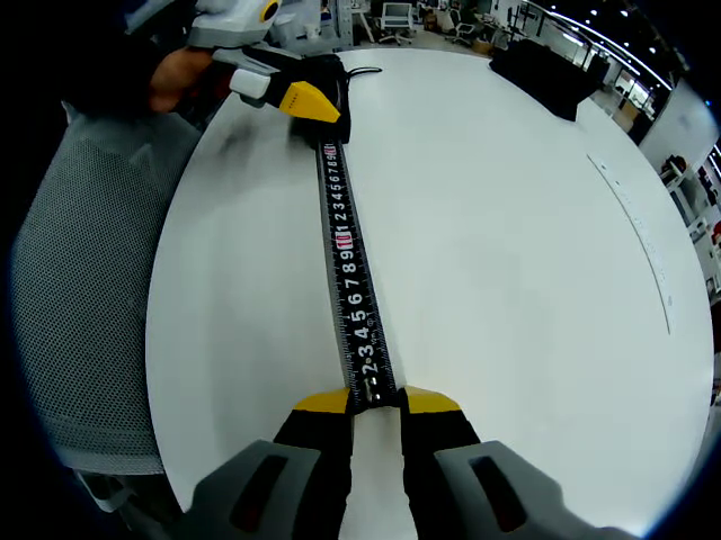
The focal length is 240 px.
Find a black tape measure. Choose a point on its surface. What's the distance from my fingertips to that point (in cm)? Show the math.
Where the fingertips would meet: at (375, 385), depth ~ 12.5 cm
Black tape measure: at (358, 326), depth ~ 12.9 cm
Forward = object depth - fingertip depth = 12.9 - 12.5 = 0.4 cm
Right of the fingertips ~ -1.0 cm
Down from the fingertips ~ -3.4 cm
Distance = sqrt(forward**2 + right**2 + down**2) = sqrt(0.4**2 + (-1.0)**2 + (-3.4)**2) = 3.6 cm
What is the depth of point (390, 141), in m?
0.21
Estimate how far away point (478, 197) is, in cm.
17.7
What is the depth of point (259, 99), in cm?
14.8
